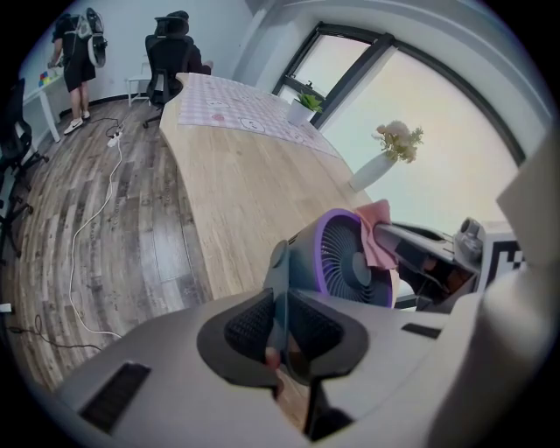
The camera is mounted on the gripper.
Report the point-to-point distance between point <360, 185> and point <312, 252>. Give it in mm. -> Approx. 486 millimeters
Check whether point <178, 275> lies at a greater depth than point <218, 127>. Return a boolean. -> True
Tell me the distance from the viewpoint to point <344, 142>. Give it in mm. -> Approx. 970 millimeters
Measure how far point <344, 142> and point <318, 113> are from each other. Give it in mm. -> Approx. 365 millimeters
Report the depth value at point <360, 185>. Give it in mm. -> Approx. 457 millimeters
Distance of point <318, 113> from the lens, in mm? -> Approx. 970 millimeters
Kindly provide the distance between point <178, 275> and point <219, 292>. Give it in mm. -> Approx. 759 millimeters
